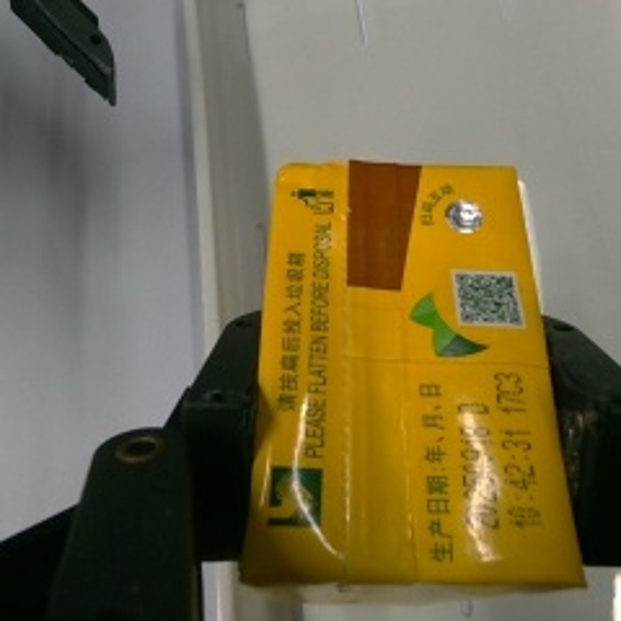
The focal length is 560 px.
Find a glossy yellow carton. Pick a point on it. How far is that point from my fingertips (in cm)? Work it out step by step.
Where the fingertips would meet: pixel (384, 353), depth ≈ 11.2 cm
Glossy yellow carton: pixel (407, 492), depth ≈ 7.2 cm
Forward = object depth - fingertip depth = 7.2 - 11.2 = -4.0 cm
Right of the fingertips ≈ 0.0 cm
Down from the fingertips ≈ 1.5 cm
Straight-line distance = √(forward² + right² + down²) = √((-4.0)² + 0.0² + 1.5²) = 4.3 cm
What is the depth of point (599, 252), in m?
0.213
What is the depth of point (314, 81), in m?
0.249
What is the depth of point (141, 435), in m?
0.071
